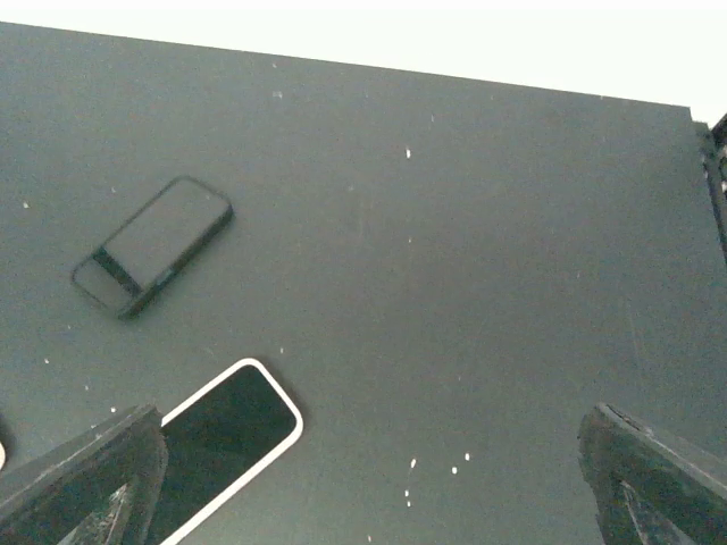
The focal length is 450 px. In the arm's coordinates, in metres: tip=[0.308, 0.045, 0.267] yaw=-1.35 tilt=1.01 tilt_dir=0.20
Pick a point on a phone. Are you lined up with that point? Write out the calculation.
Phone: pixel (142, 256)
Where the gripper would land if lowered straight down: (364, 512)
Error right in the picture ≈ -0.203 m
Error up in the picture ≈ 0.208 m
Picture right, in the arm's axes = (cos(yaw), sin(yaw)) = (cos(-1.35), sin(-1.35)) = (0.219, -0.976)
Picture up, in the arm's axes = (-sin(yaw), cos(yaw)) = (0.976, 0.219)
Move = error right × picture right + error up × picture up = -0.203 × (0.219, -0.976) + 0.208 × (0.976, 0.219) = (0.159, 0.244) m
New position = tip + move = (0.308, 0.045) + (0.159, 0.244) = (0.467, 0.289) m
Length of the move = √(0.159² + 0.244²) = 0.291 m
Lined up (within 0.02 m)? 0.291 ≥ 0.02, so no
